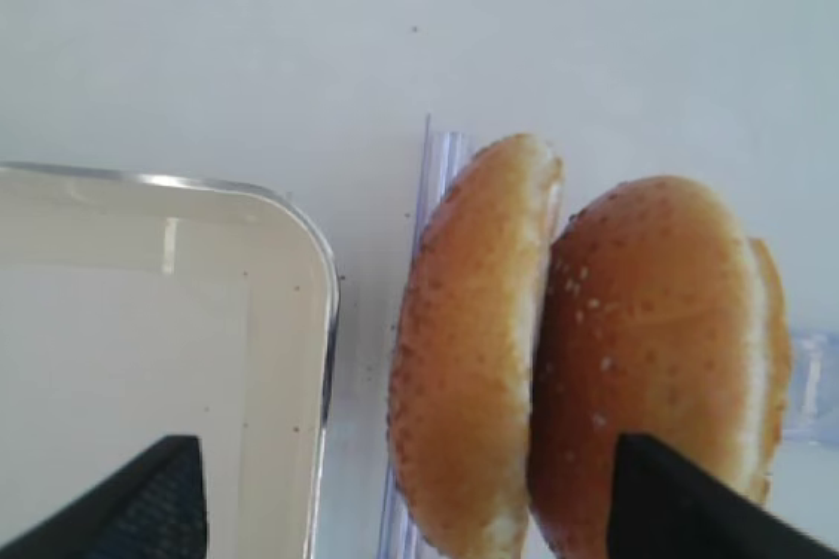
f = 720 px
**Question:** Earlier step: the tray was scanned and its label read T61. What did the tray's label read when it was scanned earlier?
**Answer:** T61

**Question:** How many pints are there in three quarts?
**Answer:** Six pints

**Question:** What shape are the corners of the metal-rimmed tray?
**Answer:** The visible corner of the tray is rounded.

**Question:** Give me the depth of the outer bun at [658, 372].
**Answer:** 12.6 centimeters

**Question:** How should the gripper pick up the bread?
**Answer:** Grip it gently so that the soft bread isn't squashed or torn.

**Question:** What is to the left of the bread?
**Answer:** A tray with a shiny rim

